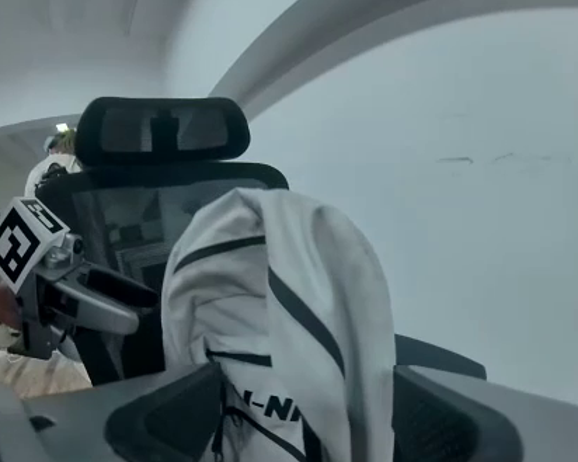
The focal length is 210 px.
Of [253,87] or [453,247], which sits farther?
[253,87]

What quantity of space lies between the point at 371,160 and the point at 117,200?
576 mm

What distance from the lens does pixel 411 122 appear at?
0.42m

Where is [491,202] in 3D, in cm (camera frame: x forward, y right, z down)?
(31.0, 39.0, -6.4)

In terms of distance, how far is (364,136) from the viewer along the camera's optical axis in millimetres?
528

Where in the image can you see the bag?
[291, 371]

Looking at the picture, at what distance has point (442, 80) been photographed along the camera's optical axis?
343mm

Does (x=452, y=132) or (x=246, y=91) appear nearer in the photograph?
(x=452, y=132)

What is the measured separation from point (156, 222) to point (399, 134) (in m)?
0.56

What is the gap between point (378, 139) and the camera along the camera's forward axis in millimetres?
497

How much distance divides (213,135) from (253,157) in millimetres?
533

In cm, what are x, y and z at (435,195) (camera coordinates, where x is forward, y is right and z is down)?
(40.4, 31.9, -8.3)

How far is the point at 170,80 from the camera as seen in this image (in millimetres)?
1519

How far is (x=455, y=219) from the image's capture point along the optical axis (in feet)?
1.22

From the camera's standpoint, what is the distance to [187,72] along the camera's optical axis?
1.19 m

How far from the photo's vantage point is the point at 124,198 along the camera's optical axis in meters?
0.35

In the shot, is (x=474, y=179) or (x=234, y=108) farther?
(x=234, y=108)

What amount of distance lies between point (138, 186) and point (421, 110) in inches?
24.12
